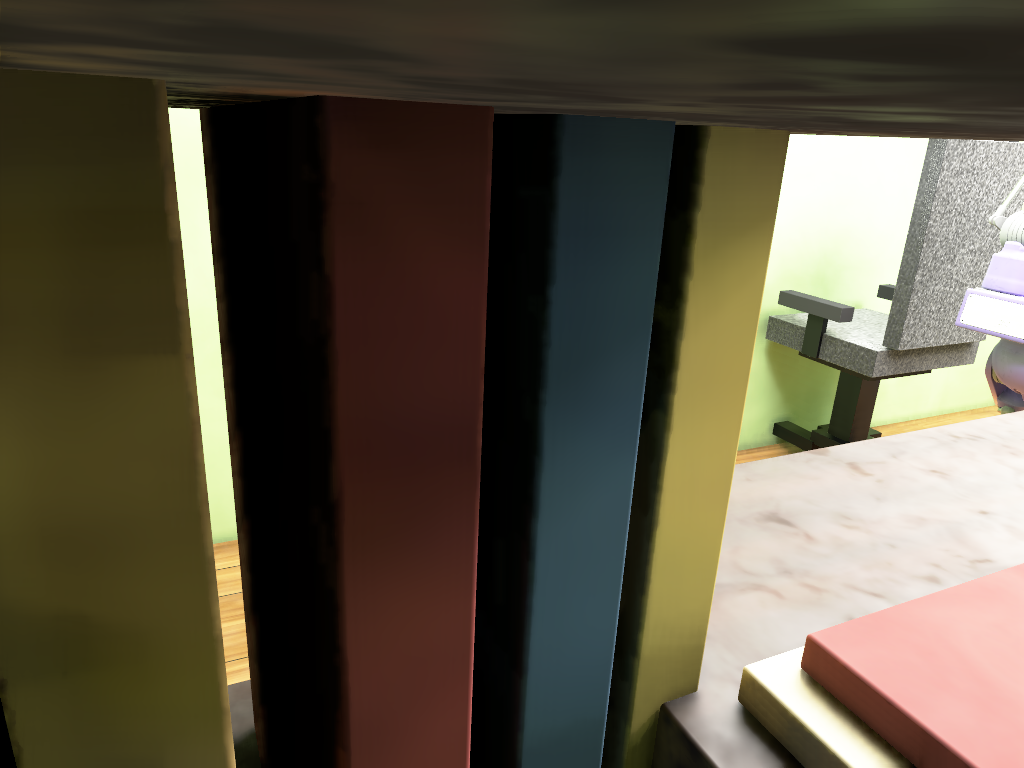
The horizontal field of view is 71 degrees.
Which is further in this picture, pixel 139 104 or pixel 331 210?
pixel 331 210

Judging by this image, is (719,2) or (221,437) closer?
(719,2)

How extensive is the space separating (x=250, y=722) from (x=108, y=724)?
0.586 meters

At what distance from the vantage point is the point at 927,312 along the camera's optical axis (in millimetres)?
2281

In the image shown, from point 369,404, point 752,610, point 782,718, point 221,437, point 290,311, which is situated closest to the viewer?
point 369,404

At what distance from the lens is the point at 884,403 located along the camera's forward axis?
3223mm

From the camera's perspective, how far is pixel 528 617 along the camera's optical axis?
0.218 metres

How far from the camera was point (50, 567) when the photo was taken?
11.6 centimetres

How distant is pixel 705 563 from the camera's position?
0.902 feet

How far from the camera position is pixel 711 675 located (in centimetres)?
30.8

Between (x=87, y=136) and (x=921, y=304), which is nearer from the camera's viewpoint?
(x=87, y=136)

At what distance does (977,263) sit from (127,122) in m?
2.720

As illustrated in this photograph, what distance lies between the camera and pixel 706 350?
0.241 metres

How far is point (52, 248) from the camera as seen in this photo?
4.01 inches

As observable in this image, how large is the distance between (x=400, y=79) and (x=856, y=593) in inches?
14.85

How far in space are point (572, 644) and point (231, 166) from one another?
0.230 m

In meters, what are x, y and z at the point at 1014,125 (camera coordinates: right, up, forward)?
(0.076, 0.039, 0.109)

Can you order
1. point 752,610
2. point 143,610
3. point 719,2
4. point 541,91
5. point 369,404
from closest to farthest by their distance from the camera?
1. point 719,2
2. point 541,91
3. point 143,610
4. point 369,404
5. point 752,610

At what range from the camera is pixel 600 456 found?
210 millimetres

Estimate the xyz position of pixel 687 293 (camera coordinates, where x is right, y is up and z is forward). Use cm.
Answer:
(5.6, 2.9, 22.9)

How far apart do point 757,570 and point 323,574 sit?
278 millimetres

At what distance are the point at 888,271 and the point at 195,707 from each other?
3.288 m

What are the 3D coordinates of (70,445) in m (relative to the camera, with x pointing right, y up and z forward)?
(-0.068, -0.010, 0.111)
